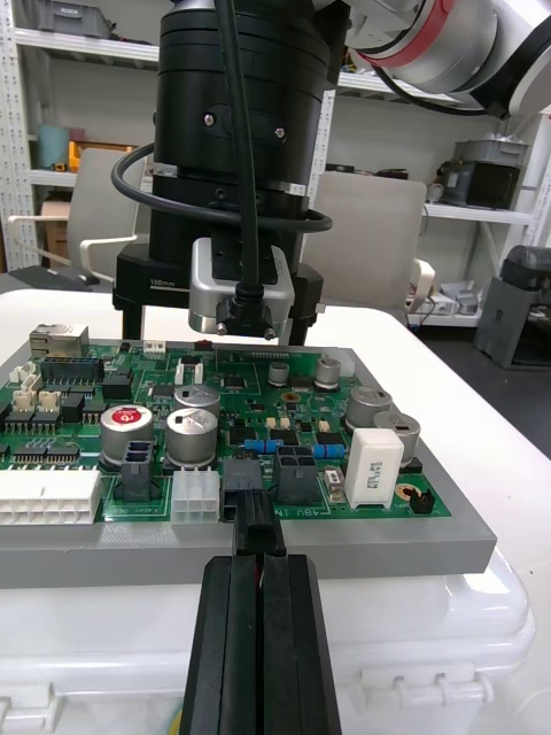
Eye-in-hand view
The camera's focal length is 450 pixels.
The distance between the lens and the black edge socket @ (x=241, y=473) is 14 centimeters.
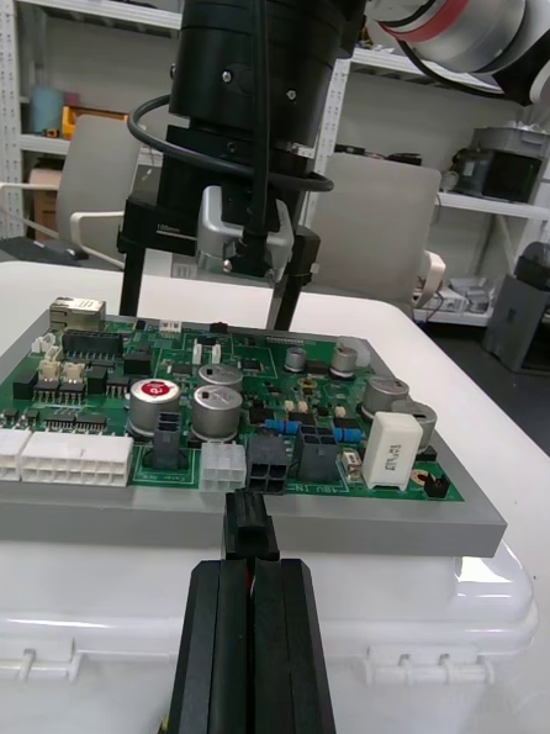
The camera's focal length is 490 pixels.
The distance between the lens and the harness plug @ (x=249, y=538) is 12 centimeters.
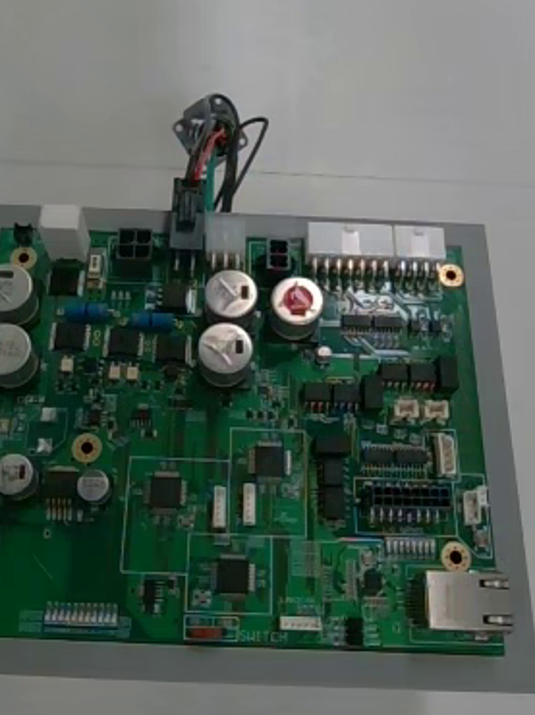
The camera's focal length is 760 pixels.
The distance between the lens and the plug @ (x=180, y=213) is 27 centimeters.
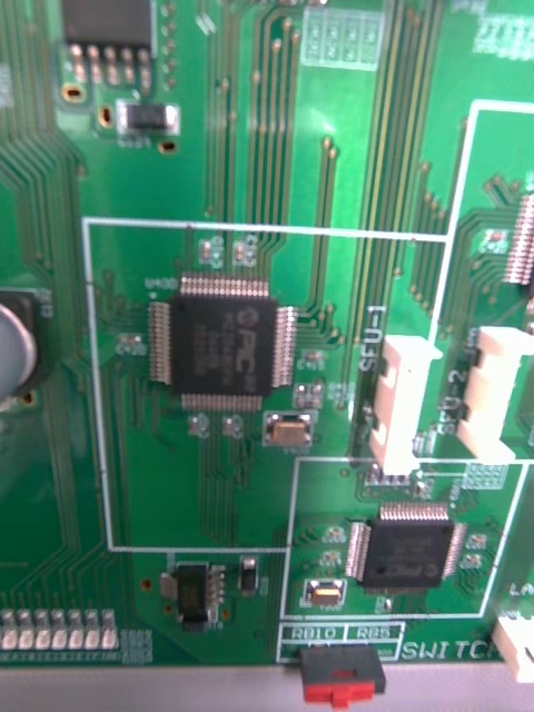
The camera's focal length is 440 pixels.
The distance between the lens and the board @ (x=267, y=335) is 4 centimeters.
